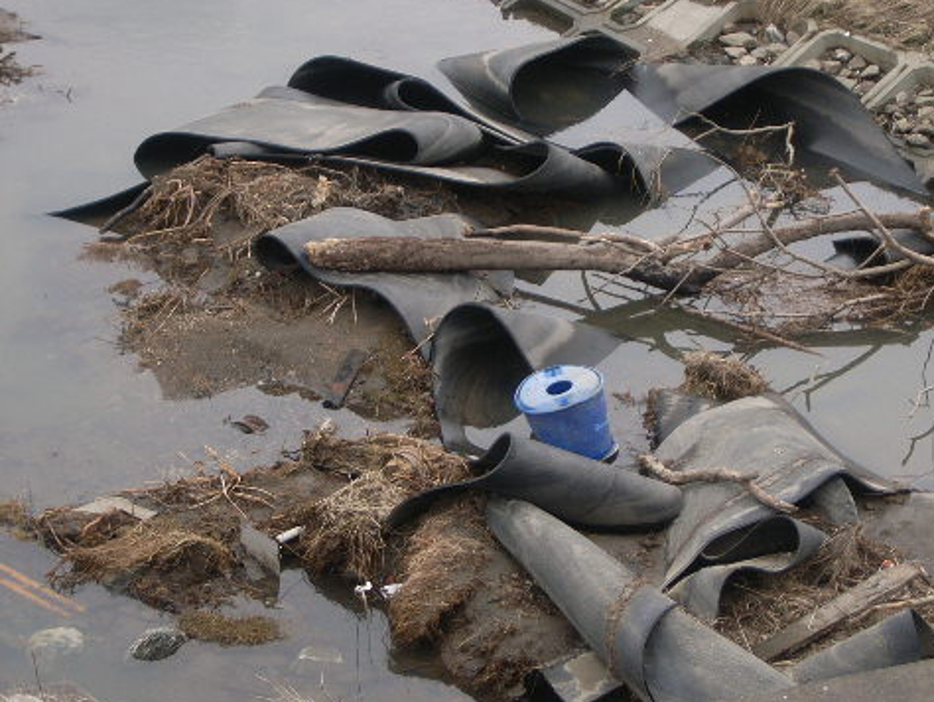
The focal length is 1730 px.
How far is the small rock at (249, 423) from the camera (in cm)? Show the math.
Edge pixels: (229, 425), (270, 425)
Real size: about 22.2 cm
Size in pixels = 270 - 229 = 41 px
Distance = focal length * real size / size in pixels = 1730 * 22.2 / 41 = 936.7 cm
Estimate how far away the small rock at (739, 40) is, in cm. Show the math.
Edge pixels: (718, 38), (756, 41)
Real size: about 31.0 cm
Size in pixels = sqrt((756 - 718)^2 + (41 - 38)^2) = 38 px
Distance = focal length * real size / size in pixels = 1730 * 31.0 / 38 = 1411.3 cm
